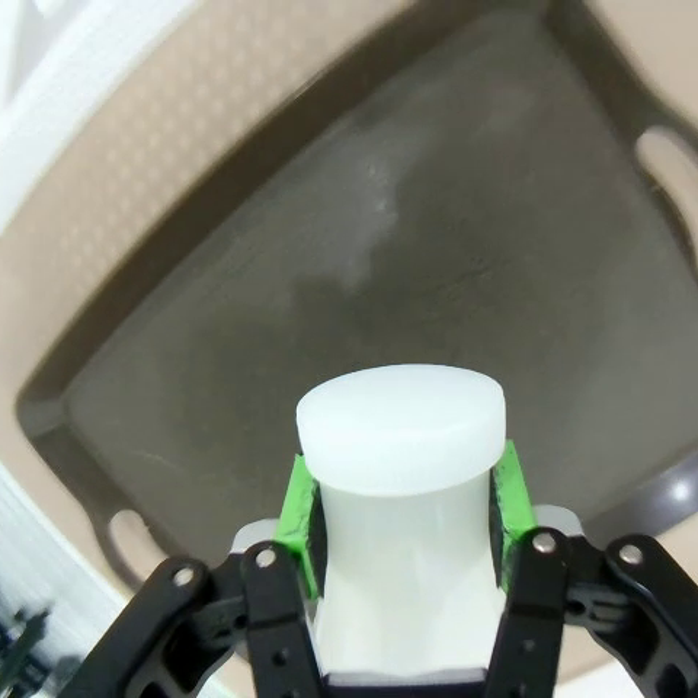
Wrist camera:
Q: I'm wondering whether the white cap is less wide than 3.5 in.
A: Yes
Q: What's the range from the camera to the white cap? Roughly is fine.
A: About 4 in
